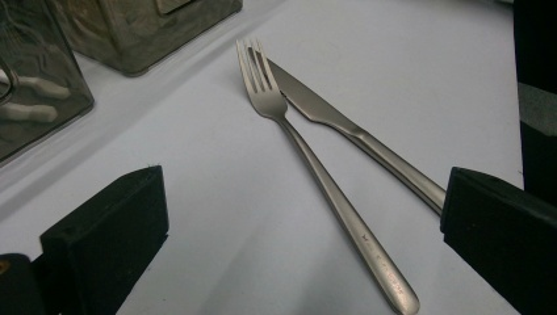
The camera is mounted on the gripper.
In this photo, of the point at (x=334, y=105) and the point at (x=248, y=302), the more distant one is the point at (x=334, y=105).
The estimated distance from the point at (x=271, y=198) to the point at (x=138, y=162) is 79 mm.
From the viewpoint of this photo, the point at (x=276, y=222) is 148 mm away.
The camera sees the point at (x=138, y=162) at a depth of 163 mm.
